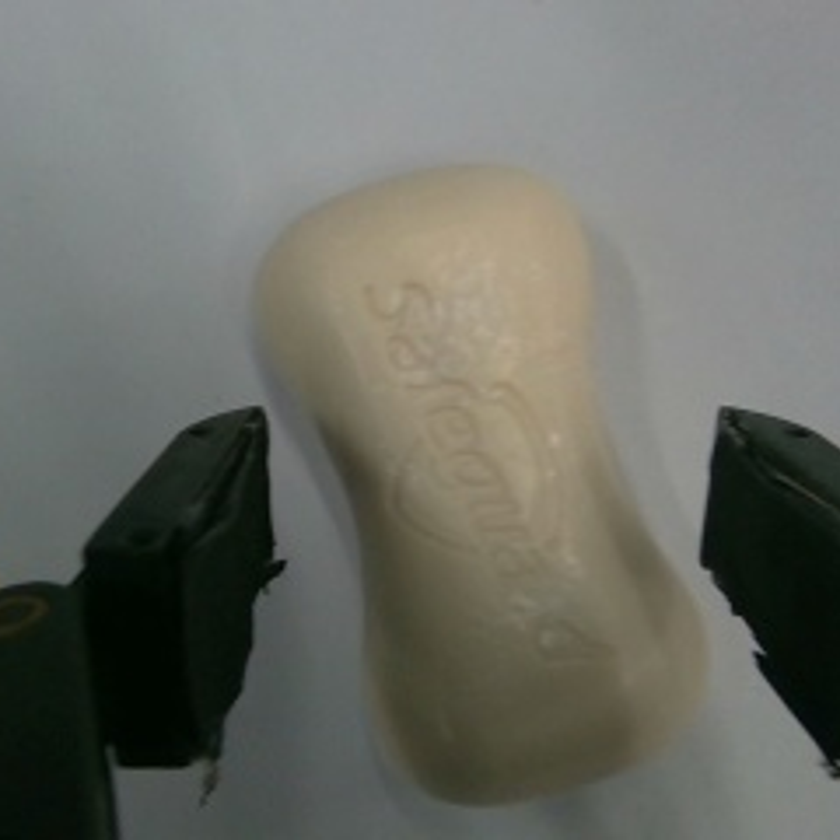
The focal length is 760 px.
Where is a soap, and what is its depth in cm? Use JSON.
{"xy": [425, 285], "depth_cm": 10.4}
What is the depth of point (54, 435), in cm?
13.3
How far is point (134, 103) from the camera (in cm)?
13.7
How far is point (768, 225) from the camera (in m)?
0.14
